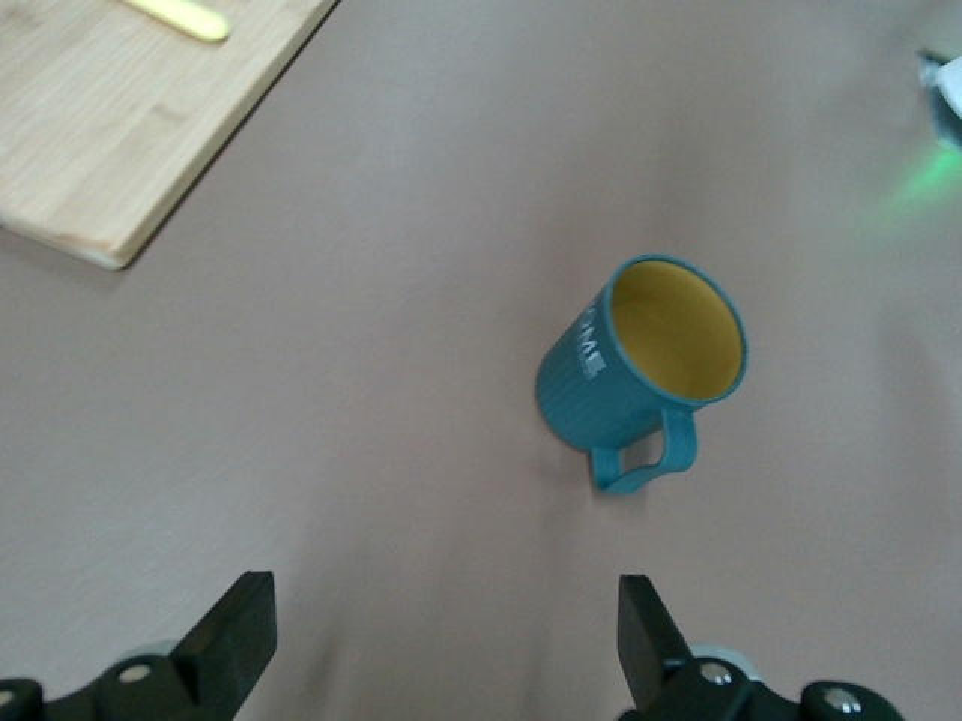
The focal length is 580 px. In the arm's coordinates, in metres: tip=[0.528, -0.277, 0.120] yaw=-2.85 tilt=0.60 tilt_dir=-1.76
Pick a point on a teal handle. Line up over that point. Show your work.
Teal handle: at (612, 479)
Spot straight below the gripper: (383, 609)
Gap right in the image: about 0.125 m
Gap up in the image: about 0.068 m
Image right, in the arm's axes = (cos(yaw), sin(yaw)) = (cos(-2.85), sin(-2.85)) = (-0.958, -0.287)
Image up, in the arm's axes = (-sin(yaw), cos(yaw)) = (0.287, -0.958)
Move = gap right * image right + gap up * image up = 0.125 * (-0.958, -0.287) + 0.068 * (0.287, -0.958) = (-0.100, -0.101) m
Target = tip + move = (0.528, -0.277) + (-0.100, -0.101) = (0.428, -0.378) m
Distance to move = sqrt((-0.100)^2 + (-0.101)^2) = 0.142 m
Already lined up (within 0.02 m)? 0.142 >= 0.02, so no
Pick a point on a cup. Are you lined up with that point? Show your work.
Cup: at (656, 352)
Spot straight below the gripper: (383, 609)
Gap right in the image: about 0.142 m
Gap up in the image: about 0.135 m
Image right, in the arm's axes = (cos(yaw), sin(yaw)) = (cos(-2.85), sin(-2.85)) = (-0.958, -0.287)
Image up, in the arm's axes = (-sin(yaw), cos(yaw)) = (0.287, -0.958)
Move = gap right * image right + gap up * image up = 0.142 * (-0.958, -0.287) + 0.135 * (0.287, -0.958) = (-0.097, -0.170) m
Target = tip + move = (0.528, -0.277) + (-0.097, -0.170) = (0.431, -0.447) m
Distance to move = sqrt((-0.097)^2 + (-0.170)^2) = 0.196 m
Lined up (within 0.02 m)? 0.196 >= 0.02, so no
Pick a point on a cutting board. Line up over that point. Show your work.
Cutting board: at (117, 108)
Spot straight below the gripper: (383, 609)
Gap right in the image: about -0.168 m
Gap up in the image: about 0.261 m
Image right, in the arm's axes = (cos(yaw), sin(yaw)) = (cos(-2.85), sin(-2.85)) = (-0.958, -0.287)
Image up, in the arm's axes = (-sin(yaw), cos(yaw)) = (0.287, -0.958)
Move = gap right * image right + gap up * image up = -0.168 * (-0.958, -0.287) + 0.261 * (0.287, -0.958) = (0.236, -0.202) m
Target = tip + move = (0.528, -0.277) + (0.236, -0.202) = (0.764, -0.479) m
Distance to move = sqrt(0.236^2 + (-0.202)^2) = 0.311 m
Already lined up (within 0.02 m)? 0.311 >= 0.02, so no
